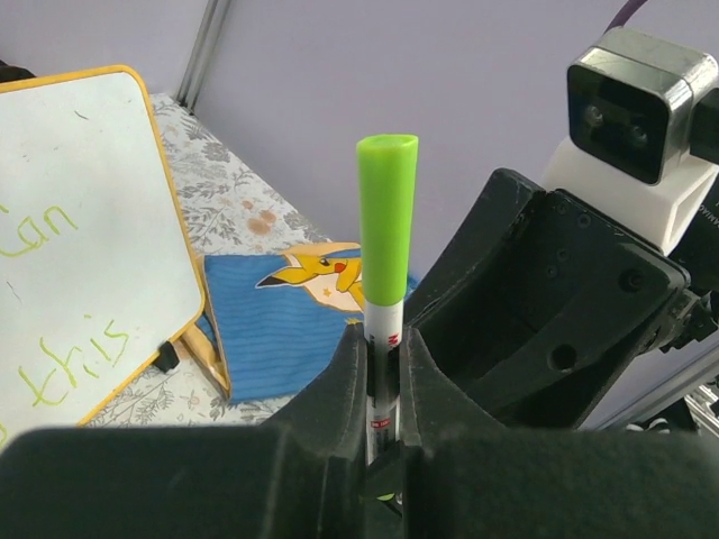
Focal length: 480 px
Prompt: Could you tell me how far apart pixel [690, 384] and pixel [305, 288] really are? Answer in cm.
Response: 61

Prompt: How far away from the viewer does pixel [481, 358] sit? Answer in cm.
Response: 20

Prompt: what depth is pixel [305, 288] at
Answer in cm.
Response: 73

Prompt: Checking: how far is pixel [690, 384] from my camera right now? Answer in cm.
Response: 70

